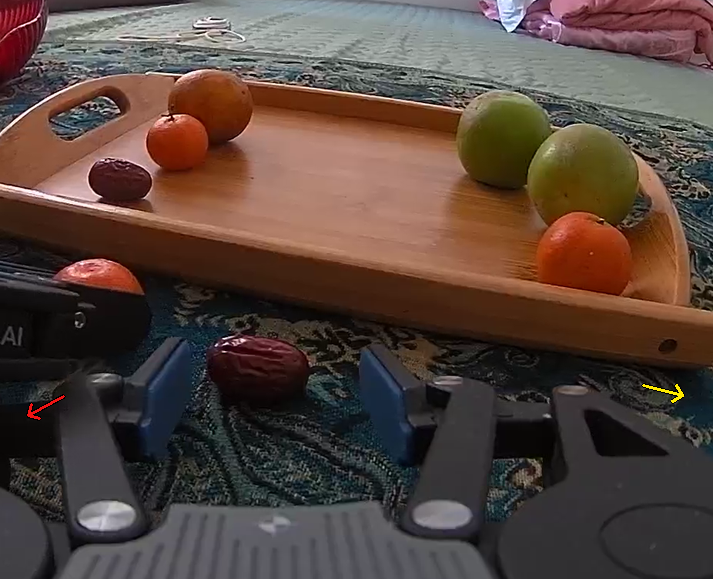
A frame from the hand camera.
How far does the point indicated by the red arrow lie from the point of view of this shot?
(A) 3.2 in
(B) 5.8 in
A
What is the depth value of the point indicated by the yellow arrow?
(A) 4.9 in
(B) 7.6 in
B
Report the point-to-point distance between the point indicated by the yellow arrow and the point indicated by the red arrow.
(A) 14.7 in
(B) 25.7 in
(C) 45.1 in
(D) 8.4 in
D
